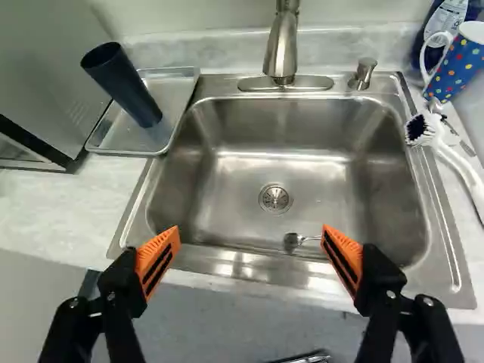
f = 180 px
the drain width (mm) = 102
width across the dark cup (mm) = 76
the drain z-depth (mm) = 594
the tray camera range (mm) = 486
